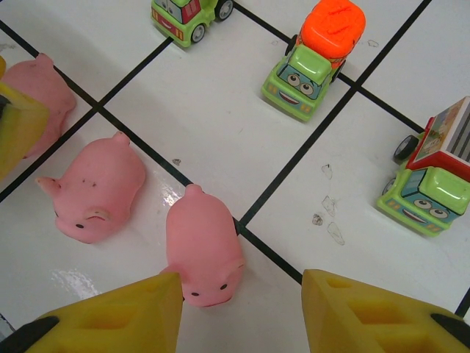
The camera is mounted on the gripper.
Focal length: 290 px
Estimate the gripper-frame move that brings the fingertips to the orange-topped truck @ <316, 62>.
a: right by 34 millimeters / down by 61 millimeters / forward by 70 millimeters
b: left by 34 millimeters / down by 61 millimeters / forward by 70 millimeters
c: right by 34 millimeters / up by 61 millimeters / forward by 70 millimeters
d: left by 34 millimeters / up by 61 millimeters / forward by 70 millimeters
c
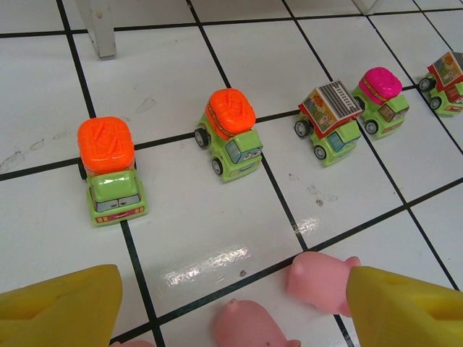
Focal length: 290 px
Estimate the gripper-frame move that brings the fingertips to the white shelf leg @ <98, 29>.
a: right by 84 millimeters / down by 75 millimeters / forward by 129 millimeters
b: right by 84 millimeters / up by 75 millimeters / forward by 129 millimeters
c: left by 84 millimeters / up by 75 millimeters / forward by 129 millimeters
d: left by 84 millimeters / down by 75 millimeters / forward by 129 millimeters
c
